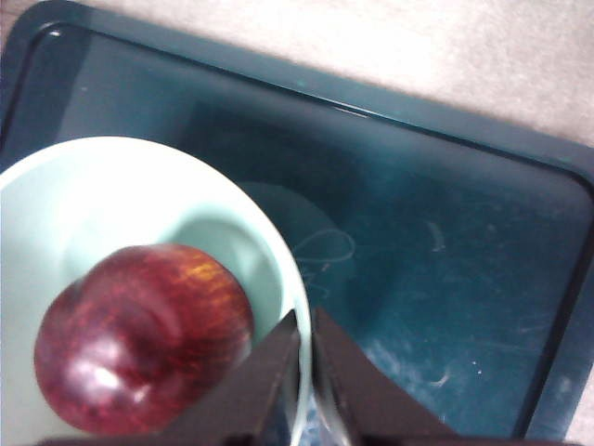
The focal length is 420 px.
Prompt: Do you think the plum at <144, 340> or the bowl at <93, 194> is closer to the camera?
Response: The plum

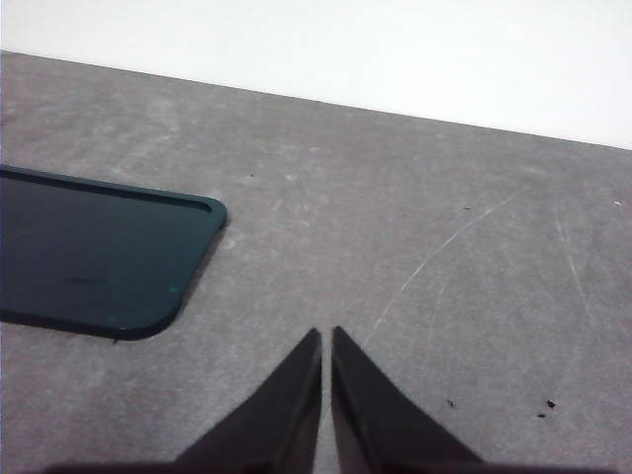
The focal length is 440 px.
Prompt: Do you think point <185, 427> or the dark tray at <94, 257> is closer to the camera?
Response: Point <185, 427>

